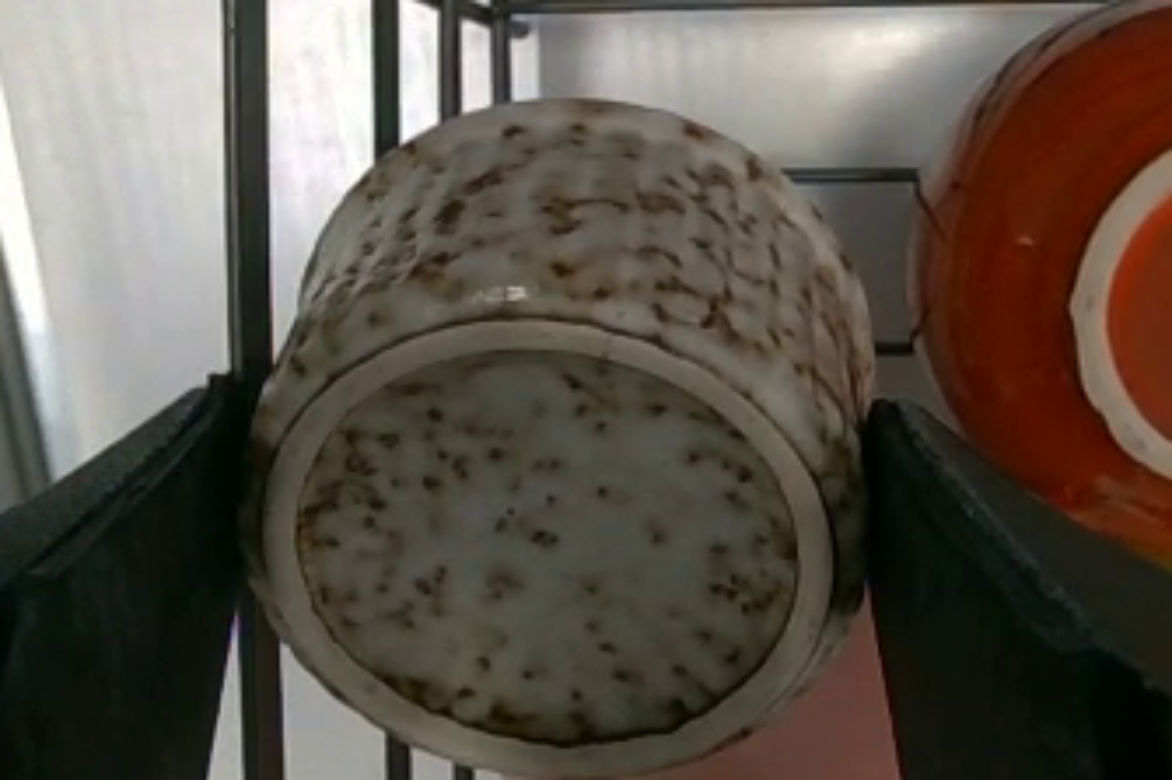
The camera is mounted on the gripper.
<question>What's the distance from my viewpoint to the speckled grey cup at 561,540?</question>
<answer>Around 0.131 meters.</answer>
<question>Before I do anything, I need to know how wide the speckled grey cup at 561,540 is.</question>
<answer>About 0.057 meters, judging by the image.</answer>
